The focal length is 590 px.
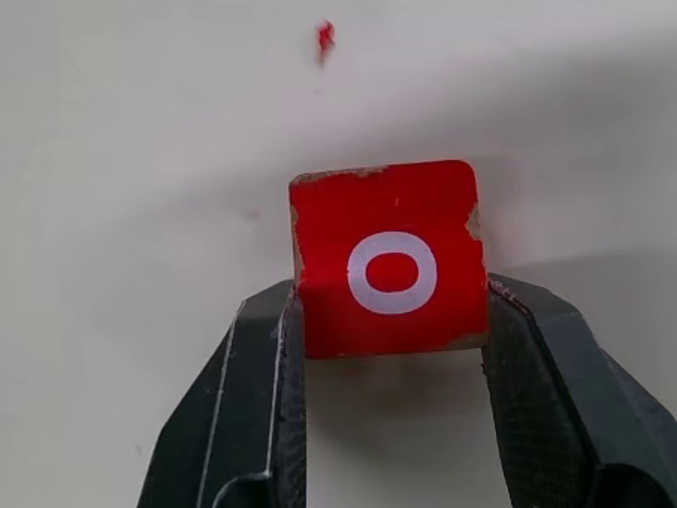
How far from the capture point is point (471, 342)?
9.0 cm

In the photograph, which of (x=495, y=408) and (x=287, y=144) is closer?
(x=495, y=408)

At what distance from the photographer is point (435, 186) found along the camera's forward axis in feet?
0.32

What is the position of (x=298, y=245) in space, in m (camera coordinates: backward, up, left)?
(-0.097, 0.001, 0.007)

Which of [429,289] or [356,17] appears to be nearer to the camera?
[429,289]

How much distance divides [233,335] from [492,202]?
5.9 centimetres

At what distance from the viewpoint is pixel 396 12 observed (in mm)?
122

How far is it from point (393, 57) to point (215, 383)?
0.260 feet

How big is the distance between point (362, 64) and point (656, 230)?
0.07 metres

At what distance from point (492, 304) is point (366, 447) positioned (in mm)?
32

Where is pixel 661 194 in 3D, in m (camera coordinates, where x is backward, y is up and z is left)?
(-0.110, 0.011, -0.060)

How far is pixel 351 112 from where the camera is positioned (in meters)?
0.12

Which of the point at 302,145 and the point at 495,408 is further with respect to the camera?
the point at 302,145

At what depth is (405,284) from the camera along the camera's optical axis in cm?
9.3

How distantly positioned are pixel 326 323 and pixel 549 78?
2.66 inches

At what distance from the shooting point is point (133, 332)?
0.11 meters

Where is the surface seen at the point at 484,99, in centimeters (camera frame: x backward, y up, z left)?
(-11.7, 3.1, -2.9)

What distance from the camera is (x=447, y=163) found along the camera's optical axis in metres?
0.10

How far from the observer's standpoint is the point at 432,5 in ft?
0.40

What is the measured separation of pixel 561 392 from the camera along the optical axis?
6.7 cm
